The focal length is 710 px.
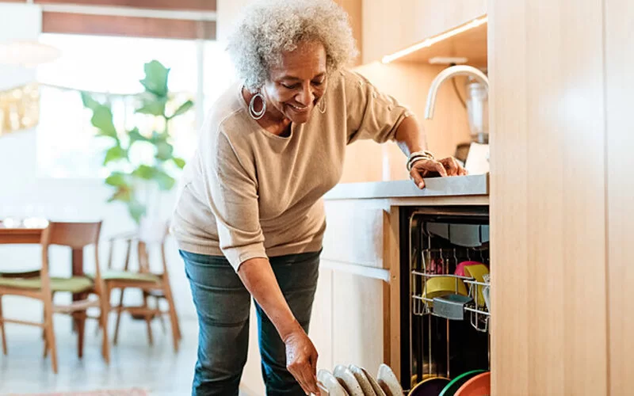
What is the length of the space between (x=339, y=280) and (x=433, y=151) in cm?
71

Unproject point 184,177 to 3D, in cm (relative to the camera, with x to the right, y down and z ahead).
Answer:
(-32, -5, 174)

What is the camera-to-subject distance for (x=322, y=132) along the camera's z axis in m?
1.57

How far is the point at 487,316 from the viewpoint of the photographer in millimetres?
1419

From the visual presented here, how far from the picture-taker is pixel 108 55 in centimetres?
575

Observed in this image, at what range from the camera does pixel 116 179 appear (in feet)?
17.2

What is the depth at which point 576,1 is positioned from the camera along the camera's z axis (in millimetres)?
1043

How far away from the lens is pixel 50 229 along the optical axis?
3.67 m

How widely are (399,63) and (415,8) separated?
1.31 feet

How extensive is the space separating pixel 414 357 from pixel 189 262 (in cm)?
59

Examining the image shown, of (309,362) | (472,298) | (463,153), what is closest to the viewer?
(309,362)

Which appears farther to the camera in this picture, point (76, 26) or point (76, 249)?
point (76, 26)

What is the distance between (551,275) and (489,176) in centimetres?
23

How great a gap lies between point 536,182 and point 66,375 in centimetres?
290

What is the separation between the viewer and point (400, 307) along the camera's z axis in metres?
1.73

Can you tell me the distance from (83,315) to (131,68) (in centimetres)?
252

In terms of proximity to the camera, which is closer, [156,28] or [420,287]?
[420,287]

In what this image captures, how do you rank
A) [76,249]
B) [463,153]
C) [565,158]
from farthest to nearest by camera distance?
[76,249]
[463,153]
[565,158]

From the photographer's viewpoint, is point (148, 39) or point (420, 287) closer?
point (420, 287)

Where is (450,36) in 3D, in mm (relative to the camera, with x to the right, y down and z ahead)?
(376, -457, 2004)

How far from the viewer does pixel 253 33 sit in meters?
1.38

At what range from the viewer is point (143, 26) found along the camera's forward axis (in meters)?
5.80

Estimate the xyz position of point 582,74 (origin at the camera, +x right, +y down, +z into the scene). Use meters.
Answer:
(0.39, -0.18, 1.03)
